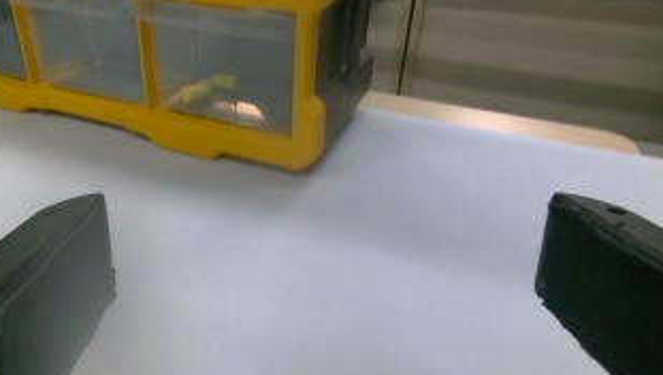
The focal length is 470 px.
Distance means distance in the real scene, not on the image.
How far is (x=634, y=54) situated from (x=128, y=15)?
4.804 feet

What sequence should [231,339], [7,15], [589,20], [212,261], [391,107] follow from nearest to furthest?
1. [231,339]
2. [212,261]
3. [7,15]
4. [391,107]
5. [589,20]

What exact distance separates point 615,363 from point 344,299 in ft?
0.492

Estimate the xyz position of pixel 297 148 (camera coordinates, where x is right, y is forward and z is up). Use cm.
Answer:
(-2.3, 30.0, 2.6)

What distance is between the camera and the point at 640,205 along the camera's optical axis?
1.059 ft

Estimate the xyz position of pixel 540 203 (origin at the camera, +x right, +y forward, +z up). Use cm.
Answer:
(13.3, 31.2, -1.0)

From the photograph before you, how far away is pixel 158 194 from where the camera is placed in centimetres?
28.4

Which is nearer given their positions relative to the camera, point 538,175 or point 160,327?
point 160,327

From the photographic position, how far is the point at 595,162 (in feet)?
1.211

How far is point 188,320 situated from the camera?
0.205 metres

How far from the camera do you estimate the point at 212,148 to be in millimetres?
320

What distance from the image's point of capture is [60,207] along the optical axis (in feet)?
0.262

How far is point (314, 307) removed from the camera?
21.9 cm

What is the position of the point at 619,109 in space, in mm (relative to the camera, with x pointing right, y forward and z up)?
(839, 1446, 230)

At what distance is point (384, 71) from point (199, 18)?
132.3 centimetres

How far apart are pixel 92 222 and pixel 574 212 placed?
88mm

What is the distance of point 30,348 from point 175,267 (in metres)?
0.174

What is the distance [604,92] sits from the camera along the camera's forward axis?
1431 millimetres

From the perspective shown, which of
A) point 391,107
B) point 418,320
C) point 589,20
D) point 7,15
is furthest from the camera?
point 589,20

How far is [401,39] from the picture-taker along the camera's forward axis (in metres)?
1.483

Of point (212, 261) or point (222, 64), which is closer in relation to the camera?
point (212, 261)

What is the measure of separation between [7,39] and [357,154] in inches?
11.93

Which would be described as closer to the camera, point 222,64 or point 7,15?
point 222,64
